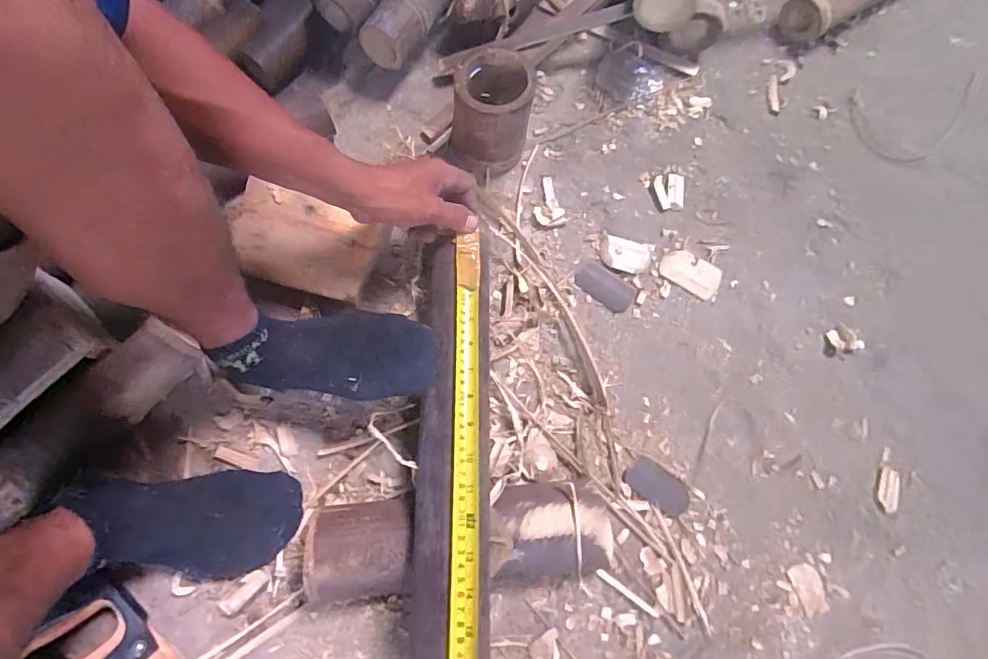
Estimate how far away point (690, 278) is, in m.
0.567
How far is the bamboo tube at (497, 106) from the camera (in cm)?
56.7
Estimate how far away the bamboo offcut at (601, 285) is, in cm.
57.8
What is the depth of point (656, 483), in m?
0.512
